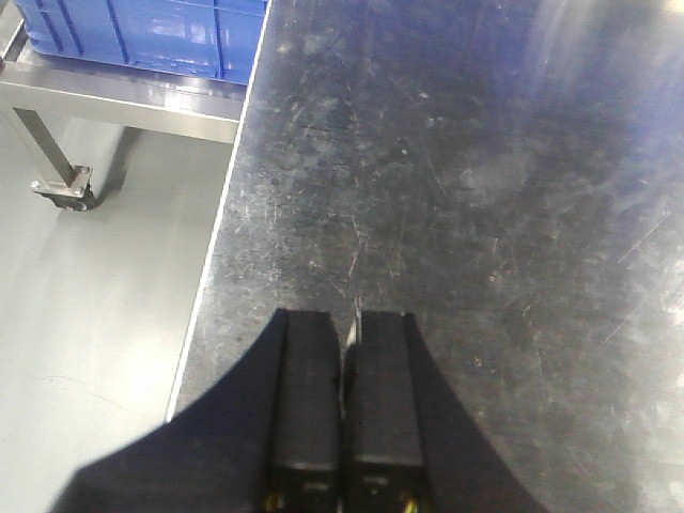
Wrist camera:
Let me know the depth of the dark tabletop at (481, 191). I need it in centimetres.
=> 27.3 cm or so.
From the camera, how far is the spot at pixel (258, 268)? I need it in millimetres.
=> The spot at pixel (258, 268) sits about 244 mm away.
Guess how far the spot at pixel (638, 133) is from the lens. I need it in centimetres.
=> Depth: 30.0 cm.
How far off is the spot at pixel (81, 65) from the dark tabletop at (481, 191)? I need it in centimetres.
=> Roughly 70.4 cm.
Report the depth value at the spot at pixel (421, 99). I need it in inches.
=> I'd estimate 11.7 in.
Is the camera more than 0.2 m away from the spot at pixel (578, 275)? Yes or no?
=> Yes
